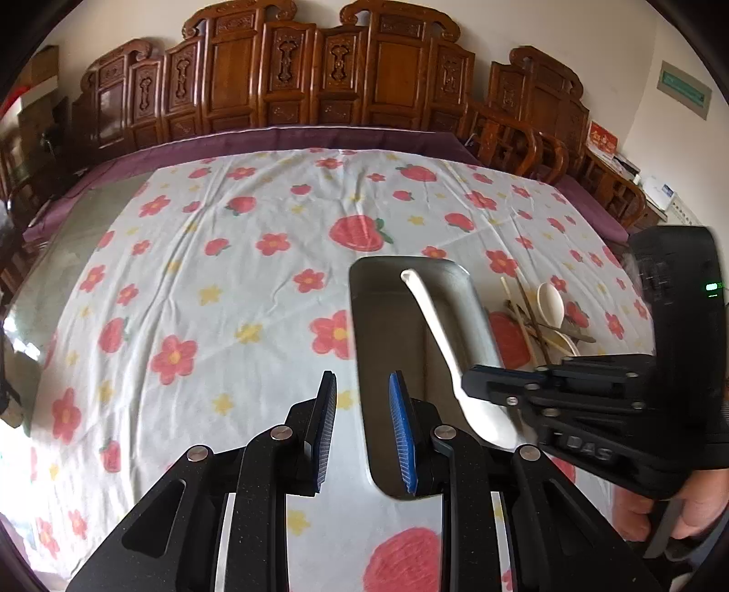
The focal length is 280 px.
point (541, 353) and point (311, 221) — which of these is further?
point (311, 221)

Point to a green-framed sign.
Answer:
(686, 89)

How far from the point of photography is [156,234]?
1.098 feet

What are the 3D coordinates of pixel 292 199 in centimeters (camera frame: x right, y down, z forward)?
(-11.2, -17.3, 40.4)

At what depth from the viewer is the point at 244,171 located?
457mm

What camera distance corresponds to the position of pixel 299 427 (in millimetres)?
85

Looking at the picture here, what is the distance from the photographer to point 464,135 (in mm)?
1009

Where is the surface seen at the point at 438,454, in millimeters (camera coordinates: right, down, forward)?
(22, 44, 75)

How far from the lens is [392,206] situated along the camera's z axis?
417mm

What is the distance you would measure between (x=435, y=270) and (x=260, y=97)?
114.5cm

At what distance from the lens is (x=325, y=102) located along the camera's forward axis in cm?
92.6

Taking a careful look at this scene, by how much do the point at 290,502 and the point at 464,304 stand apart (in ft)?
0.796

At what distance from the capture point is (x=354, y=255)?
34.0 centimetres

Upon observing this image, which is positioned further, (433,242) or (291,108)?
(291,108)

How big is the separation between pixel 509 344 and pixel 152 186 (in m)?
0.693

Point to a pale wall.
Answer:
[643, 66]

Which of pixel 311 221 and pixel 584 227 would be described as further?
pixel 584 227

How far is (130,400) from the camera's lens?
0.636 ft

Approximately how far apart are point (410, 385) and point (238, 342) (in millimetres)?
169
